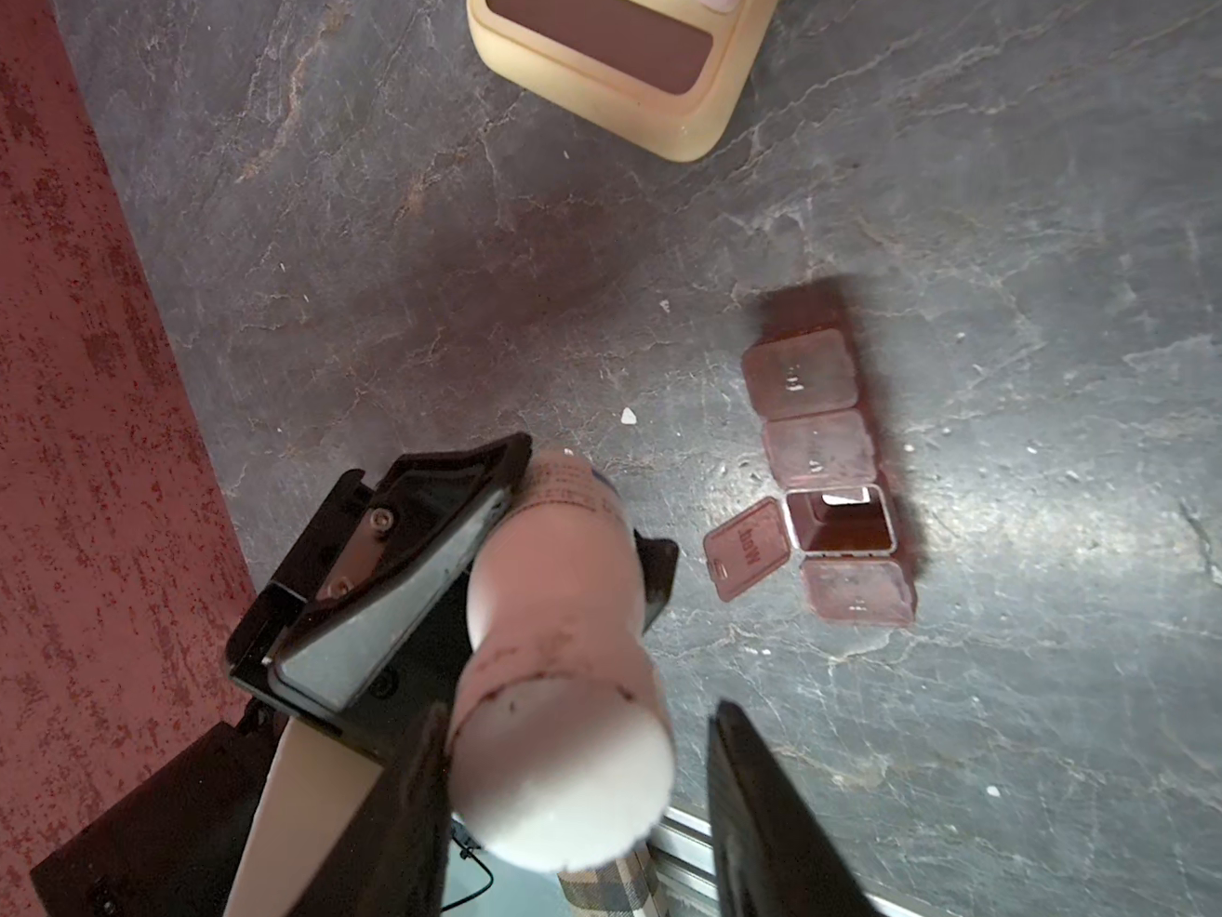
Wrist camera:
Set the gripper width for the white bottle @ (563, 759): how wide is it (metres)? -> 0.026 metres
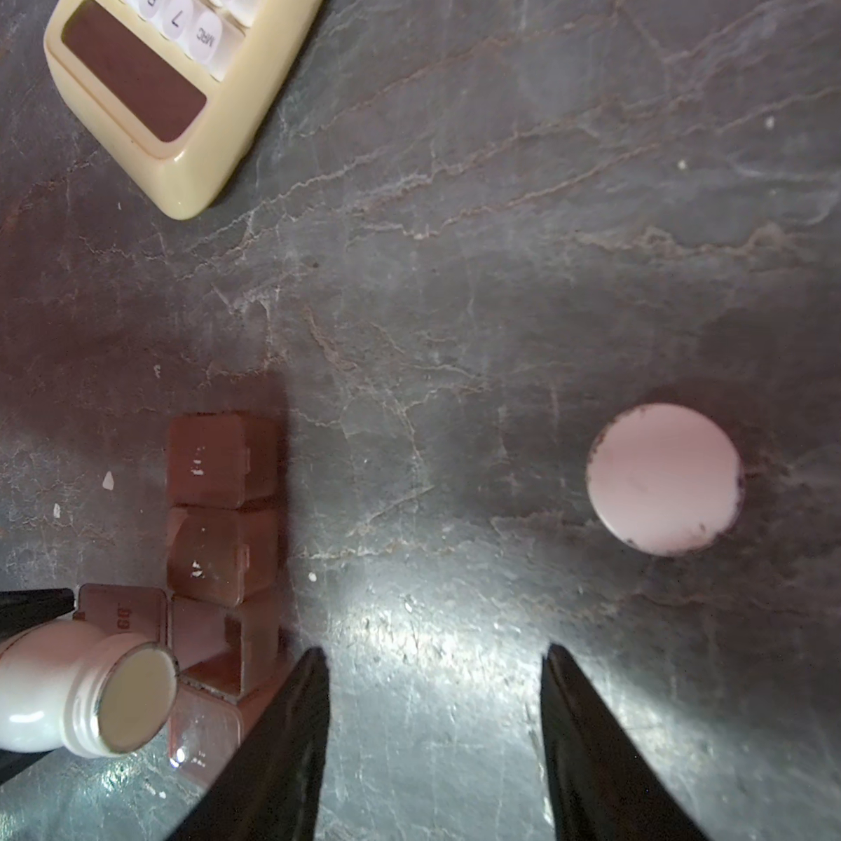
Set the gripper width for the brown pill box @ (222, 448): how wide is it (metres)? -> 0.039 metres
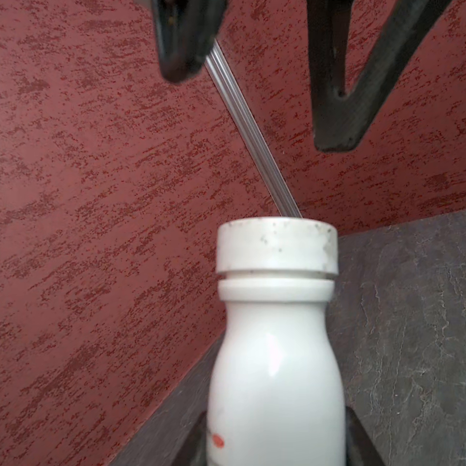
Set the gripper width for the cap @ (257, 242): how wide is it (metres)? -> 0.011 metres
